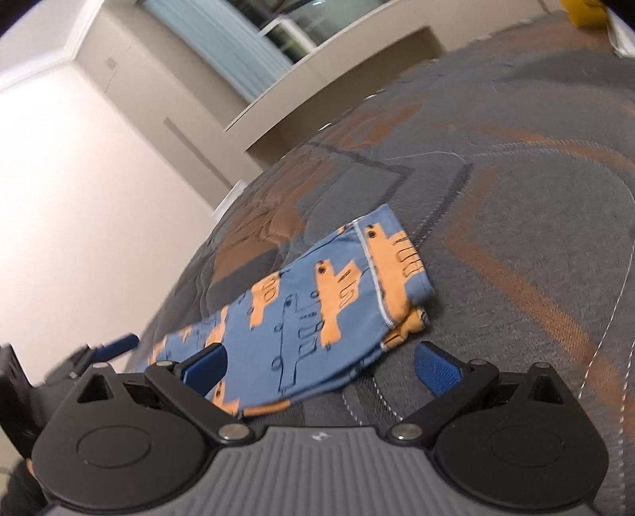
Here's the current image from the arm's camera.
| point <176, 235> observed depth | 177.4 centimeters |
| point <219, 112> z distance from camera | 165.6 centimeters |
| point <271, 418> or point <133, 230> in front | point <271, 418> |
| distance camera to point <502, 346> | 12.0 centimeters |
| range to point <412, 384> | 14.1 centimeters |
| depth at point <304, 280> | 27.3 centimeters |
